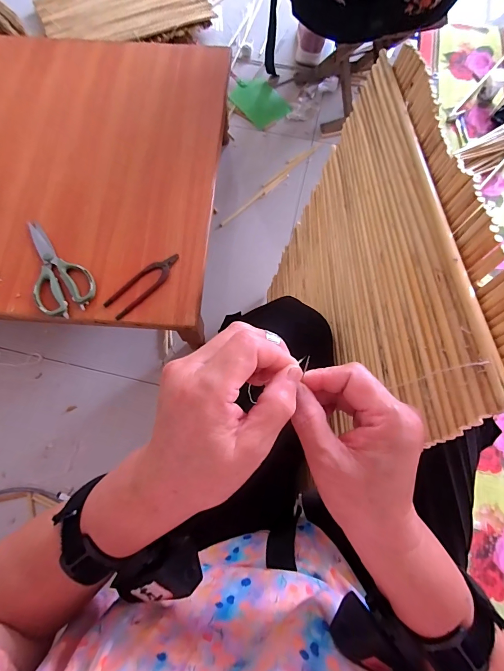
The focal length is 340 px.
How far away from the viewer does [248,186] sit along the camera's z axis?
105.5cm

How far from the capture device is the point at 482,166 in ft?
3.126

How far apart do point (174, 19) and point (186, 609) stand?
4.870 ft

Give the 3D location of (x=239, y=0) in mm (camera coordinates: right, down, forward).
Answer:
(-45, -1184, 1200)

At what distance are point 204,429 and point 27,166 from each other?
0.766m

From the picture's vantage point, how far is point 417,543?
0.685ft

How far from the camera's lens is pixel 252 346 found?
183 millimetres

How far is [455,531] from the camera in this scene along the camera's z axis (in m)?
0.320

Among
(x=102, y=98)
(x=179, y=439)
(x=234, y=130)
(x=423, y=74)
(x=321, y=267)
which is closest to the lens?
(x=179, y=439)

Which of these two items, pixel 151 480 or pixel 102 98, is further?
pixel 102 98

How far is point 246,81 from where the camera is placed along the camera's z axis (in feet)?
3.497

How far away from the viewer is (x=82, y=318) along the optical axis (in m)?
0.590

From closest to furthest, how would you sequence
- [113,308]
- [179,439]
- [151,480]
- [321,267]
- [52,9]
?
1. [179,439]
2. [151,480]
3. [321,267]
4. [113,308]
5. [52,9]

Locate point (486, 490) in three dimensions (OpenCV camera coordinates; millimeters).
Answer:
(486, 322, 704)

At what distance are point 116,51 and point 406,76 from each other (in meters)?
0.729

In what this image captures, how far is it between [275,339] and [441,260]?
15.7cm

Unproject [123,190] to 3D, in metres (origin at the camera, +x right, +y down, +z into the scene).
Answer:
(-0.256, -0.289, 0.678)

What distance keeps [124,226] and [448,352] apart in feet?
1.997

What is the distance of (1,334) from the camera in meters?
0.845

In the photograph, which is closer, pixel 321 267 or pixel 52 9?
pixel 321 267

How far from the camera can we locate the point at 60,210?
0.660 meters

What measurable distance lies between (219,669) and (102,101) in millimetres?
950

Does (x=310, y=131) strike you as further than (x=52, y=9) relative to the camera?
No
